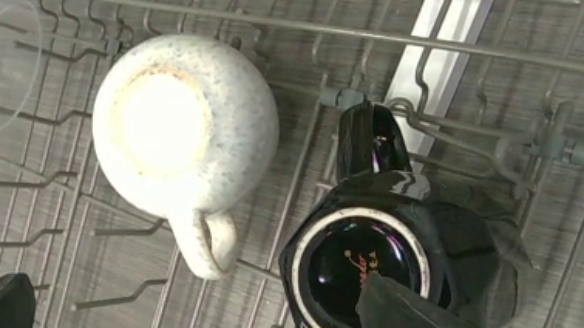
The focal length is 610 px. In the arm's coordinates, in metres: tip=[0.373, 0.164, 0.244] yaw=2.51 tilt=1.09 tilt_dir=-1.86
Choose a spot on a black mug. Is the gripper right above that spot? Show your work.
Black mug: at (436, 235)
Spot straight below the gripper: (309, 287)
Gap right in the picture ≈ 0.043 m
Gap up in the picture ≈ 0.016 m
Picture right, in the arm's axes = (cos(yaw), sin(yaw)) = (cos(2.51), sin(2.51)) = (-0.807, 0.590)
Picture up, in the arm's axes = (-sin(yaw), cos(yaw)) = (-0.590, -0.807)
Move = gap right × picture right + gap up × picture up = 0.043 × (-0.807, 0.590) + 0.016 × (-0.590, -0.807) = (-0.044, 0.012) m
New position = tip + move = (0.373, 0.164) + (-0.044, 0.012) = (0.329, 0.176) m
Distance to move = √((-0.044)² + 0.012²) = 0.046 m
Lined up (within 0.02 m)? 0.046 ≥ 0.02, so no
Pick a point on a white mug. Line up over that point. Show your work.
White mug: at (186, 109)
Spot straight below the gripper: (309, 287)
Gap right in the picture ≈ -0.072 m
Gap up in the picture ≈ 0.082 m
Picture right, in the arm's axes = (cos(yaw), sin(yaw)) = (cos(2.51), sin(2.51)) = (-0.807, 0.590)
Picture up, in the arm's axes = (-sin(yaw), cos(yaw)) = (-0.590, -0.807)
Move = gap right × picture right + gap up × picture up = -0.072 × (-0.807, 0.590) + 0.082 × (-0.590, -0.807) = (0.010, -0.109) m
New position = tip + move = (0.373, 0.164) + (0.010, -0.109) = (0.383, 0.055) m
Distance to move = √(0.010² + (-0.109)²) = 0.109 m
Lined up before the move (within 0.02 m)? 0.109 ≥ 0.02, so no
